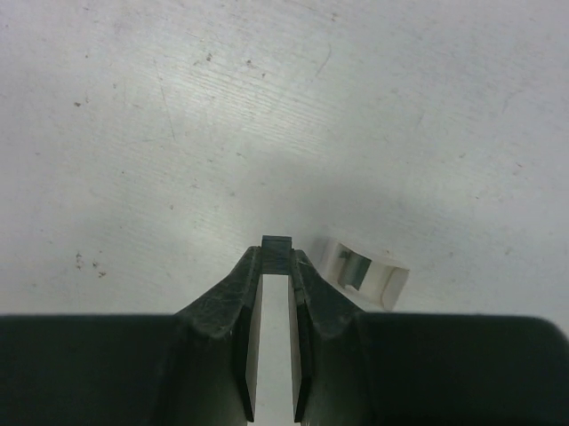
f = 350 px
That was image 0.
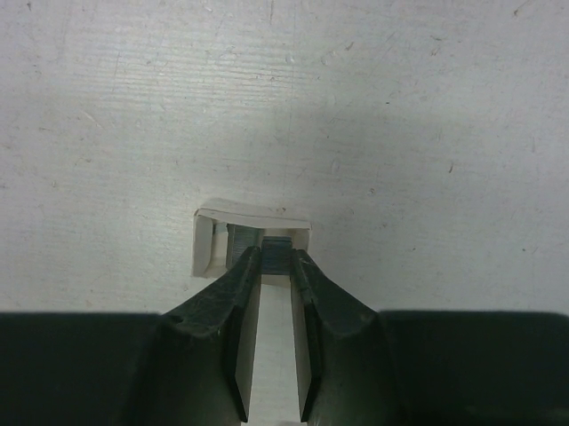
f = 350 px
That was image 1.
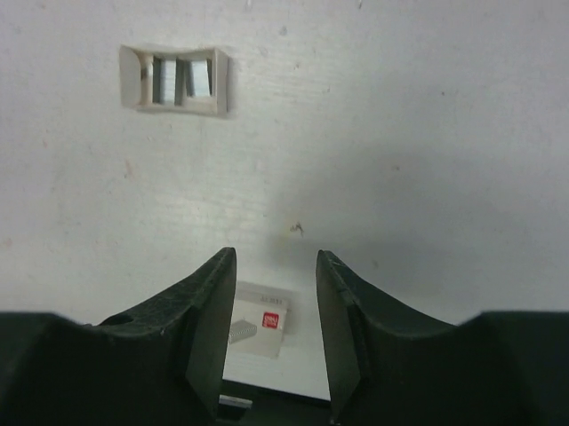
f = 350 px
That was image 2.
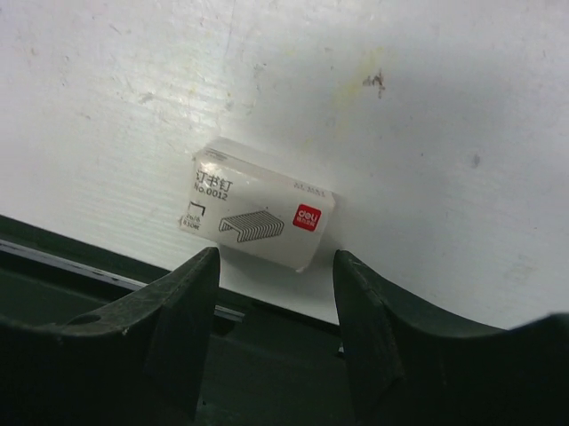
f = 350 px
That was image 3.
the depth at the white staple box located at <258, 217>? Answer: 125 mm from the camera.
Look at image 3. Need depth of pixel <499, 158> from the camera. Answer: Depth: 124 mm.
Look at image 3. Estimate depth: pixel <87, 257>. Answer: Its depth is about 172 mm.
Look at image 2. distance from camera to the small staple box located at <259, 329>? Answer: Approximately 190 mm.
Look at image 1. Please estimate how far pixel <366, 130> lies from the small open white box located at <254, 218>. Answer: I get 65 mm.
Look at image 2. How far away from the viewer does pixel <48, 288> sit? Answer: Somewhere near 225 mm.
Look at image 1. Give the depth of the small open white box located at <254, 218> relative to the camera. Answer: The depth is 165 mm.
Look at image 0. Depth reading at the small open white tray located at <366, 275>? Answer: It's about 229 mm away.
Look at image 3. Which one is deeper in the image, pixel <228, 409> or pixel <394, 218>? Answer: Pixel <228, 409> is farther.
